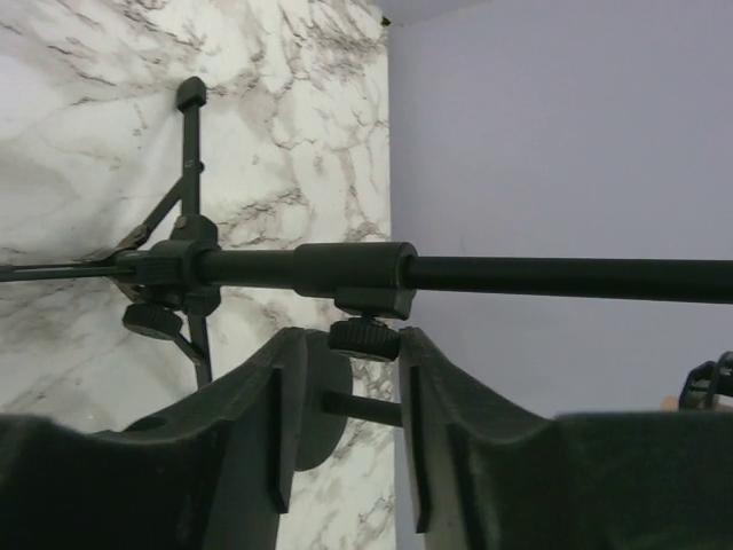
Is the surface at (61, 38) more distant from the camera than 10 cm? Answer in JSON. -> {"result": true}
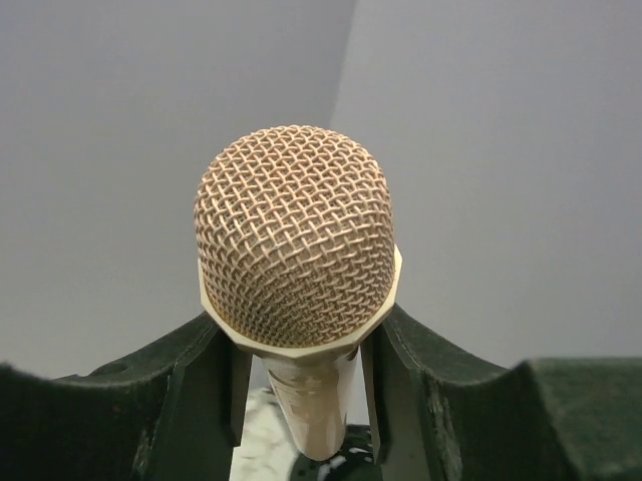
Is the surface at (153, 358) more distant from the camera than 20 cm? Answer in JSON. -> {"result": false}
